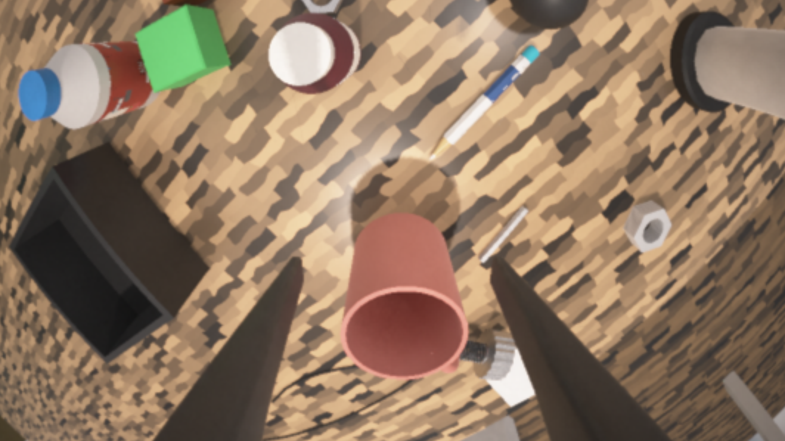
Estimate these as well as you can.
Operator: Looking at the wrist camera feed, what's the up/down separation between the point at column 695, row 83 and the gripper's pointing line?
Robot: Up: 0.069 metres
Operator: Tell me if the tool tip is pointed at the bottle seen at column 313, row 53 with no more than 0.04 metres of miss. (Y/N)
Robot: N
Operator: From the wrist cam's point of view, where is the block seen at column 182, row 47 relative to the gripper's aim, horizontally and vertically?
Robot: Left: 0.135 metres and up: 0.083 metres
